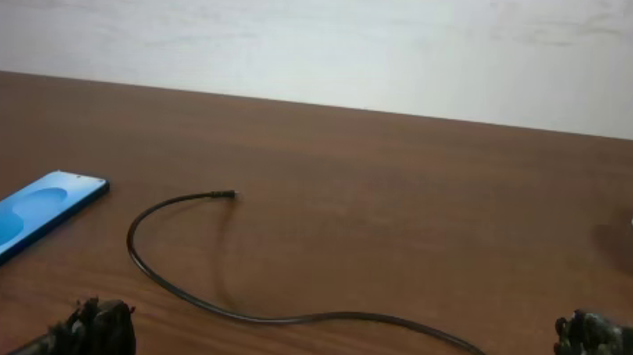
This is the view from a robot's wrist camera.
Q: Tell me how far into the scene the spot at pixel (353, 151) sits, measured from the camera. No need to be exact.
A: 53 cm
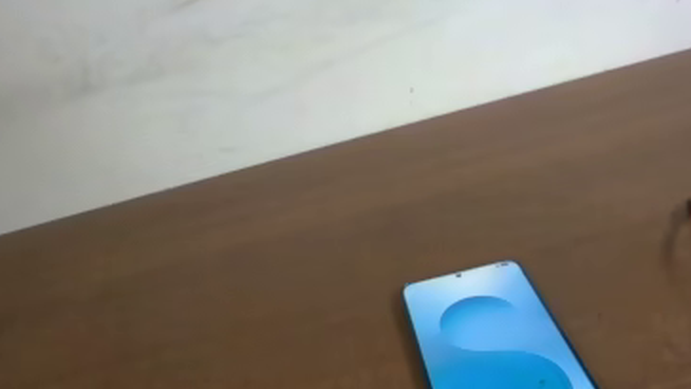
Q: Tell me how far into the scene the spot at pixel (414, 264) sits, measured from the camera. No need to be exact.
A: 42 cm
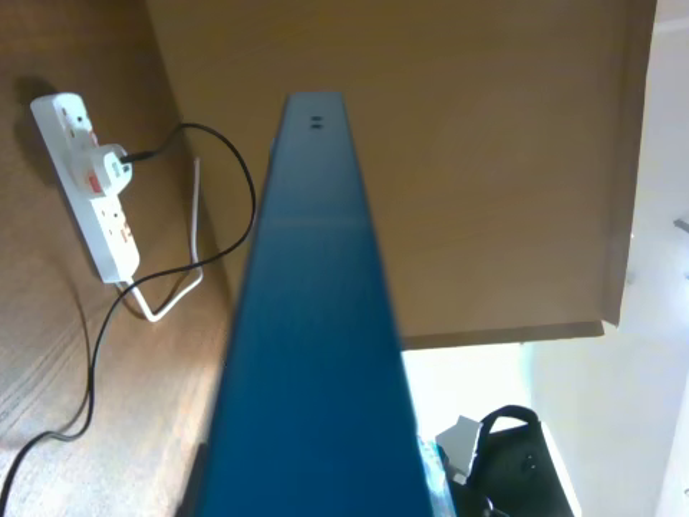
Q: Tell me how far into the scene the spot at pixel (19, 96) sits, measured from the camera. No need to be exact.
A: 42 cm
